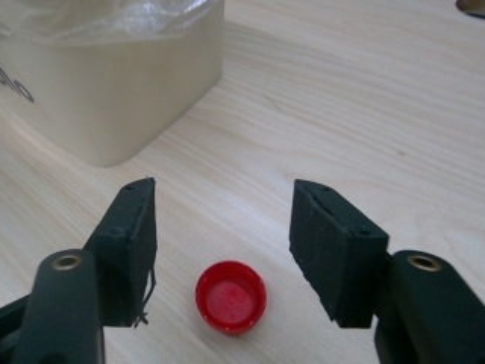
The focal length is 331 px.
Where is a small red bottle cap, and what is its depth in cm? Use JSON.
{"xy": [231, 296], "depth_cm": 15.9}
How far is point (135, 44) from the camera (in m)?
0.17
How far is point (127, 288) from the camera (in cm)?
7.3
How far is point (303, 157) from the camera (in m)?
0.21
